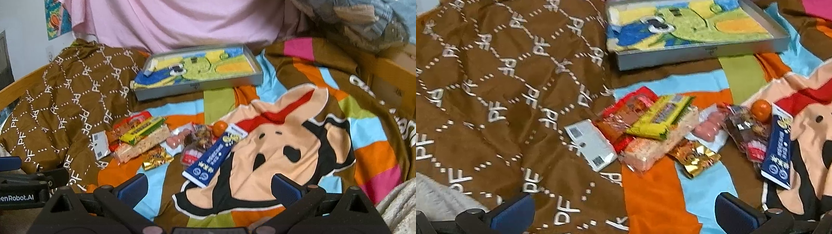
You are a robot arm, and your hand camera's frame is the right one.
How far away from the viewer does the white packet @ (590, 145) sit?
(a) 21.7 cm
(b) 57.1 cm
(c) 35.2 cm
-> (c) 35.2 cm
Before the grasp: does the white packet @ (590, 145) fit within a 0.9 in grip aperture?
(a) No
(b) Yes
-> (a) No
